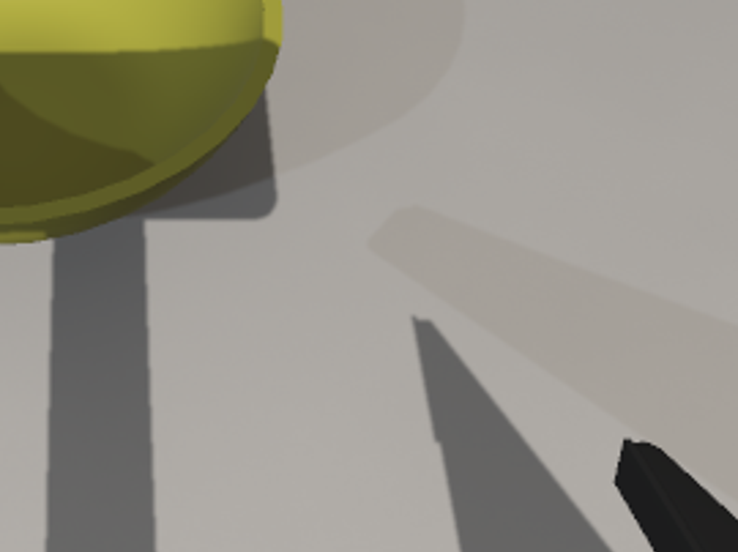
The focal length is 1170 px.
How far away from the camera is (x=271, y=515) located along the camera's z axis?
0.163m

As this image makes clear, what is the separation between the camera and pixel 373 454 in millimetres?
171

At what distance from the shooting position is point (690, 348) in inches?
7.53

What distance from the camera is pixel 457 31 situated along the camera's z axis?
0.759 feet

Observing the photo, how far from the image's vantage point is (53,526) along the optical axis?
157 millimetres

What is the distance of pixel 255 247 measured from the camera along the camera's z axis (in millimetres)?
192

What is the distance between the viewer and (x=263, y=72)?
0.179 metres

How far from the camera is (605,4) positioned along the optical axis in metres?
0.242

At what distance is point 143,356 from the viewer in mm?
176
